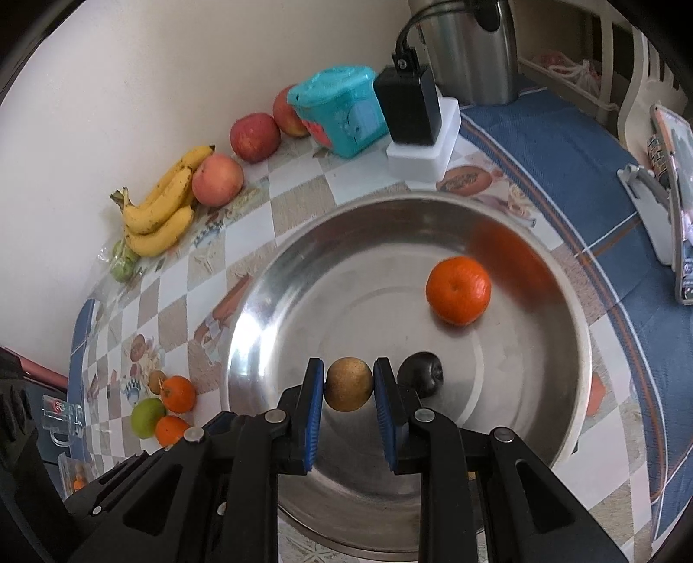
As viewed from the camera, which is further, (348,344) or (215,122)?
(215,122)

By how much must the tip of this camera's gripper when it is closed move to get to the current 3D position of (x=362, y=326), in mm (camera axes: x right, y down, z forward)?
(11, -17, 54)

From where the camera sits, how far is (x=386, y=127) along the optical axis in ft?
0.815

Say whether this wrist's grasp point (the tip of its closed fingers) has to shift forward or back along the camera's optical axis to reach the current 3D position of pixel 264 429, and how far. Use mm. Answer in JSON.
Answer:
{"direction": "back", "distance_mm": 58}

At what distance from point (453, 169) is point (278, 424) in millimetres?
236

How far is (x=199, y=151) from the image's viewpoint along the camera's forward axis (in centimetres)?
30.0

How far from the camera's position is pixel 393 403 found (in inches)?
3.40

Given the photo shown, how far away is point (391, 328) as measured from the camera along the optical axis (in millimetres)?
175

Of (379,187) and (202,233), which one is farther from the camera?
(202,233)

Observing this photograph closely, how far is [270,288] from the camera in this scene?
195mm

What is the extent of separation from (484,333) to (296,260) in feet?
0.469

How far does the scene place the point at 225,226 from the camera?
0.952ft

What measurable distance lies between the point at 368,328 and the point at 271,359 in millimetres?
77

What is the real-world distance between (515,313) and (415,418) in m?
0.111

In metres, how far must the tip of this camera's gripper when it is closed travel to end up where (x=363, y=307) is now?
0.067

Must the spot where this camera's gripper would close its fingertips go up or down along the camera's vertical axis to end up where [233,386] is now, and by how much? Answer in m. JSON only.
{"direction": "down", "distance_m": 0.026}

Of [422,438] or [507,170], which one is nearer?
[422,438]

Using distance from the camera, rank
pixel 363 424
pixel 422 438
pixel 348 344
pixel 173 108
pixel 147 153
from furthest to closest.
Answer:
pixel 147 153
pixel 173 108
pixel 348 344
pixel 363 424
pixel 422 438

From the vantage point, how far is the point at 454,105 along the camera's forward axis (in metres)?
0.204

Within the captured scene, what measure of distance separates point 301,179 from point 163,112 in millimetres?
293

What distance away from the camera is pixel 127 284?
37.6cm

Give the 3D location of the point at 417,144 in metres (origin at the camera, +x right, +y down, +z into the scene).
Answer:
(0.061, -0.129, 0.191)

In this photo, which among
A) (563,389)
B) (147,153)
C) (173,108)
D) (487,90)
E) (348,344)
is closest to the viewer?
(563,389)

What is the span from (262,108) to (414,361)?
1.373 ft

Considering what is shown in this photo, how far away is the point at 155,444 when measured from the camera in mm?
214

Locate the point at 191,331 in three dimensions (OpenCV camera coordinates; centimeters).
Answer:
(-16.4, 3.5, 24.8)

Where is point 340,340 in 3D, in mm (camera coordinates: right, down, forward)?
(-3, 30, 185)
